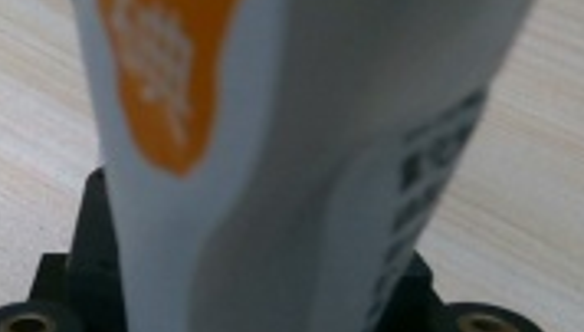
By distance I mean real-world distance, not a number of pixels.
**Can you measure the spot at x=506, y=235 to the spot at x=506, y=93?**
47 mm

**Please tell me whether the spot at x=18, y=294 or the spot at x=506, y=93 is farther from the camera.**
the spot at x=506, y=93

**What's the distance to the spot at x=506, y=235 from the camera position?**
175 mm

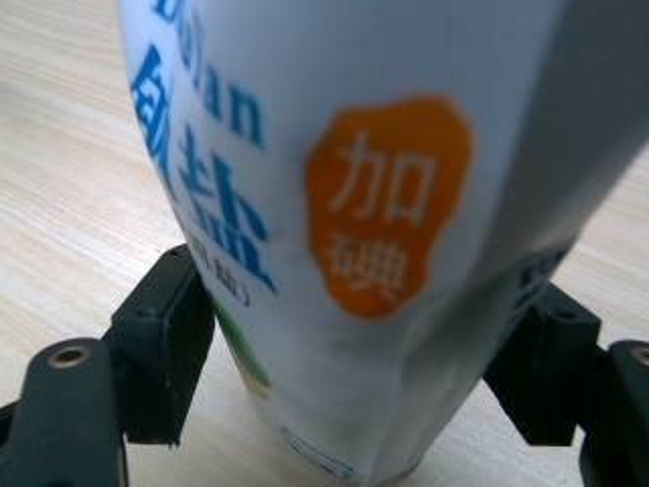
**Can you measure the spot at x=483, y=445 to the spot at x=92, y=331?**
128 mm

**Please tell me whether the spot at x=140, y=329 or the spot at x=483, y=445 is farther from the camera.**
the spot at x=483, y=445

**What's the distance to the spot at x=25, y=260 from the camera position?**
160 mm

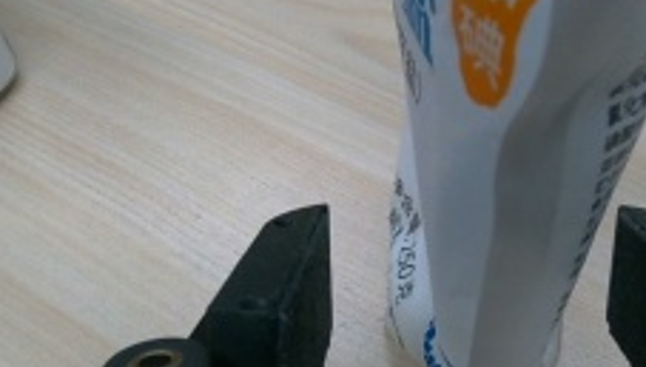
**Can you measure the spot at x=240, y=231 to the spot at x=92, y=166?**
54 mm

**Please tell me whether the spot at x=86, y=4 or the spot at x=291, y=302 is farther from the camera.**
the spot at x=86, y=4

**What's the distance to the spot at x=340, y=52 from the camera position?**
229 mm

